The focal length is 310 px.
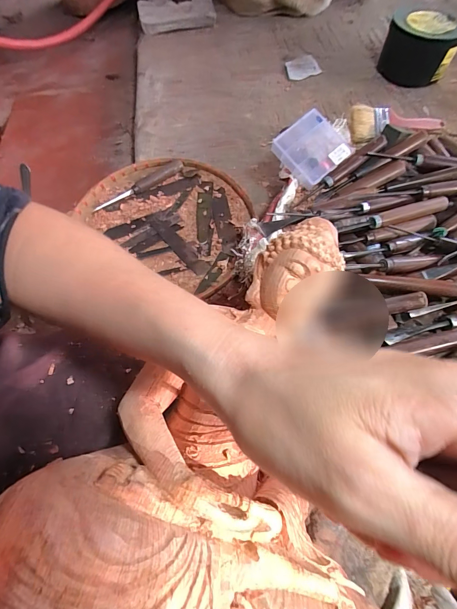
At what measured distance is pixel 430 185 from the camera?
42.5 cm

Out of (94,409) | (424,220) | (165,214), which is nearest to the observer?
(94,409)

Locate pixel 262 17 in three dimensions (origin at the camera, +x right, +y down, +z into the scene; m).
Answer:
(0.095, -0.807, 0.885)

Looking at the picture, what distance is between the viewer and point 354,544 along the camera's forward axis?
0.233 metres

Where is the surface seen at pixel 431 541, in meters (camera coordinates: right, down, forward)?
(0.047, 0.055, 0.073)

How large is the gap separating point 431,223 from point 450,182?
6.4 centimetres

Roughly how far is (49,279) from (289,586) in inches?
8.23

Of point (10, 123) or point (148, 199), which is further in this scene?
point (10, 123)

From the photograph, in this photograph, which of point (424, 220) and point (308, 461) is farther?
point (424, 220)

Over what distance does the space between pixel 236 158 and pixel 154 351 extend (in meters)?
0.548

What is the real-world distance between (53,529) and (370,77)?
36.79 inches

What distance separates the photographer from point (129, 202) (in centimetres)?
54.2

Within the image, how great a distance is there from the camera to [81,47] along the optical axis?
0.965 m

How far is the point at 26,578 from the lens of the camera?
11.8 cm

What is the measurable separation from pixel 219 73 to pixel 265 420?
2.919 feet

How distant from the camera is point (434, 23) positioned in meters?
0.642

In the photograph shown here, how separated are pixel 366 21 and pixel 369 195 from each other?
745 mm

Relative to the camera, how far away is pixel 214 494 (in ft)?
0.530

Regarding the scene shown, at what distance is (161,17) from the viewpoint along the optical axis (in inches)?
34.48

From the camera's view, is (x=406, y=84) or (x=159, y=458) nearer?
(x=159, y=458)

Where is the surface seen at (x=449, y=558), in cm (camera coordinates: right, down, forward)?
(5.0, 5.8, 7.1)

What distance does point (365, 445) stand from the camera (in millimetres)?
83

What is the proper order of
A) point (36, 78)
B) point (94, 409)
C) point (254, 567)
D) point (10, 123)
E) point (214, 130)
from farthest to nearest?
1. point (36, 78)
2. point (10, 123)
3. point (214, 130)
4. point (94, 409)
5. point (254, 567)
